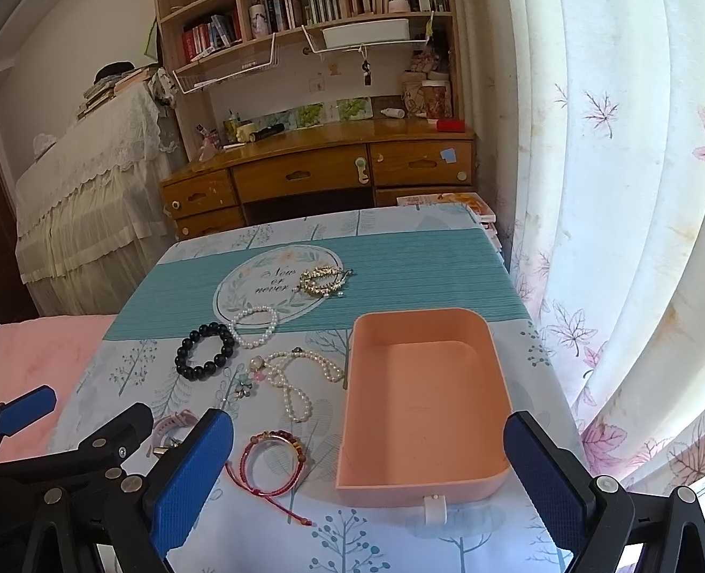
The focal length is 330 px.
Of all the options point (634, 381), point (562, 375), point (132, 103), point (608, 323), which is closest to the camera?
point (634, 381)

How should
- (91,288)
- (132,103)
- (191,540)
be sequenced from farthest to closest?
(91,288), (132,103), (191,540)

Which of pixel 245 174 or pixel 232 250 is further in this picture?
pixel 245 174

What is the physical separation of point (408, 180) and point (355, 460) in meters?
0.95

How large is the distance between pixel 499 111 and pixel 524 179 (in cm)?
25.8

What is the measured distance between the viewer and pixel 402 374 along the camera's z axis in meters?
0.31

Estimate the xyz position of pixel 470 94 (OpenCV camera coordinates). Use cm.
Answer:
(39.0, -67.2, 93.4)

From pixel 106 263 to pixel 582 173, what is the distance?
5.677ft

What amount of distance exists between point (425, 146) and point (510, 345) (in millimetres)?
822

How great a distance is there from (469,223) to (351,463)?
1.500ft

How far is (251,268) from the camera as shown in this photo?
528 mm

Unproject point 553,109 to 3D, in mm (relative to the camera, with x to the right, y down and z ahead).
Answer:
(351, -331, 445)

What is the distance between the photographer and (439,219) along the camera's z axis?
0.57m

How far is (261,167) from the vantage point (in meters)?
1.07

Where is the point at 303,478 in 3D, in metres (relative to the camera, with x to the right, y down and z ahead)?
(-0.043, 0.158, 0.237)

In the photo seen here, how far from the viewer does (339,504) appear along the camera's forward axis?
214 mm

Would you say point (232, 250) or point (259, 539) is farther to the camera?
point (232, 250)

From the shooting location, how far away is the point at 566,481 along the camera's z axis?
0.193 feet

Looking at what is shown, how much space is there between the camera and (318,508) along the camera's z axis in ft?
0.70

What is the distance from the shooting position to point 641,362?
0.716 feet

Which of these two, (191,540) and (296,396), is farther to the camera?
(296,396)

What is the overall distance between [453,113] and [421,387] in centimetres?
115.3

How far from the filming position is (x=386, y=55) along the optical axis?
1210 mm
